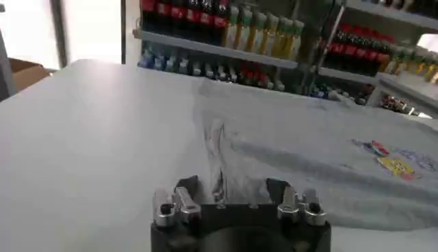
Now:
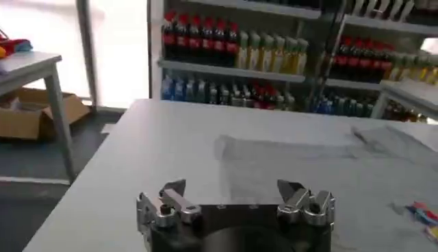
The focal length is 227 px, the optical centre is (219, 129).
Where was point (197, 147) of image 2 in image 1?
[148, 123]
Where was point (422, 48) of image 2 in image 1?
[418, 44]
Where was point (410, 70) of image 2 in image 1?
[406, 65]
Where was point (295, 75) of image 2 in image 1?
[287, 60]
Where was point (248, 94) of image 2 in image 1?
[235, 77]
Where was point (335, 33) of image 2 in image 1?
[333, 17]
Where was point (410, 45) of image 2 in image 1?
[407, 40]
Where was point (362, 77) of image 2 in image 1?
[357, 69]
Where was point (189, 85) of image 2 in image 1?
[170, 63]
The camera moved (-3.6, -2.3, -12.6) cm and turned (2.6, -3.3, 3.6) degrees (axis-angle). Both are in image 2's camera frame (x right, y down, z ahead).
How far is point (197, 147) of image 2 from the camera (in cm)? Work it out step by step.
Match in image 1: (148, 123)
Lens distortion: small
Without the rotation = (148, 123) rotated by (-2.6, 3.3, -3.6) degrees = (162, 137)
Shift in x = 162 - 197 = -35 px
Pixels from centre = 162 - 219 = -57 px
Depth = (focal length * move right - pixels from centre * move ahead) / shift = (227 * (-3.6) - (-57) * (-12.6)) / (-35) = (-817.2 - 718.2) / (-35) = -1535.4 / (-35) = 43.9 cm
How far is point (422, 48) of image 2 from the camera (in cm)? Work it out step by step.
Match in image 1: (418, 44)
Lens distortion: small
Without the rotation = (418, 44) rotated by (-2.6, 3.3, -3.6) degrees = (433, 38)
Shift in x = 433 - 422 = 11 px
Pixels from centre = 433 - 219 = 214 px
Depth = (focal length * move right - pixels from centre * move ahead) / shift = (227 * (-3.6) - 214 * (-12.6)) / 11 = (-817.2 - (-2696.4)) / 11 = 1879.2 / 11 = 170.8 cm
